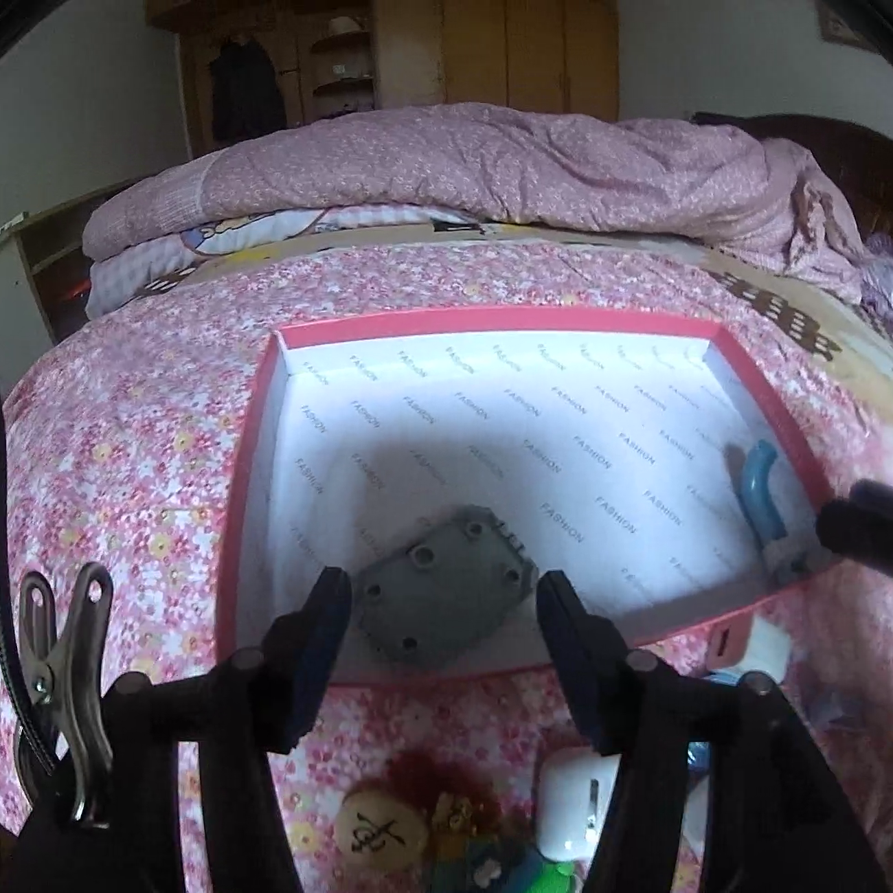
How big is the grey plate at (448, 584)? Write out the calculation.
Real span ≈ 6.8 cm
Edges: (367, 638), (521, 543)
Span in the image = √((521 - 367)² + (638 - 543)²) = 181 px
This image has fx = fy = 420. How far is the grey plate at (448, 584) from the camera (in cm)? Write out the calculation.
Depth = focal length × real span / span in the image = 420 × 6.8 / 181 = 15.8 cm
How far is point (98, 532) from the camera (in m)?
0.165
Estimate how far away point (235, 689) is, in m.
0.063
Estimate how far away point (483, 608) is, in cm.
14.6
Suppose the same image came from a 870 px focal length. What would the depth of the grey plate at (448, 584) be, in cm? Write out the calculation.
Depth = focal length × real span / span in the image = 870 × 6.8 / 181 = 32.7 cm
